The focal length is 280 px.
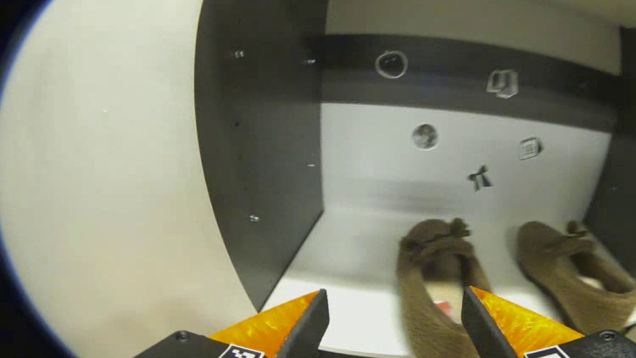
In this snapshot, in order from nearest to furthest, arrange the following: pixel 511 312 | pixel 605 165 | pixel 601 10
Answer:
pixel 511 312 → pixel 601 10 → pixel 605 165

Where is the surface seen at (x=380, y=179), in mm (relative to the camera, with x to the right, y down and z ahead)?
(98, 1, 419)

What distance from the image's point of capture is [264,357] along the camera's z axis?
7.8 centimetres

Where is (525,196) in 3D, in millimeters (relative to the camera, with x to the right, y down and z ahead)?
(346, 36, 359)

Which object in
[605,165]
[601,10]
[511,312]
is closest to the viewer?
[511,312]

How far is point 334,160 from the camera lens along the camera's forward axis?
42.9 centimetres

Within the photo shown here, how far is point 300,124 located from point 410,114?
0.532 feet

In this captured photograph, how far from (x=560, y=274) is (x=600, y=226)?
23.2 centimetres

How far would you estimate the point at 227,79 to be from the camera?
19.4cm

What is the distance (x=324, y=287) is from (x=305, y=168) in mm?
177

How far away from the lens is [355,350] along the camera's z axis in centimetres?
20.7

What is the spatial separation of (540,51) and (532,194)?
0.284 metres

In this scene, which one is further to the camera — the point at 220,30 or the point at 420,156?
the point at 420,156

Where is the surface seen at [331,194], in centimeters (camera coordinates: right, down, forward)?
(2.3, 3.0, 45.2)

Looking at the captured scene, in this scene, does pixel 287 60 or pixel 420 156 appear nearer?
pixel 287 60

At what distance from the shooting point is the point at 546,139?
0.315 m

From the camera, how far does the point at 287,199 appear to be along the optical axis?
1.081 ft

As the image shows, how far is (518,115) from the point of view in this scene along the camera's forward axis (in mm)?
319

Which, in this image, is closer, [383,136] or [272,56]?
[272,56]

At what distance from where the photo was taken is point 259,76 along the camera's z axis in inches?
9.19

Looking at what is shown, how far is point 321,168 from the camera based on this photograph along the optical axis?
17.23 inches

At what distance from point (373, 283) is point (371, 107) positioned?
0.277 m

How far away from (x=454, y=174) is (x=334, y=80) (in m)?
0.250
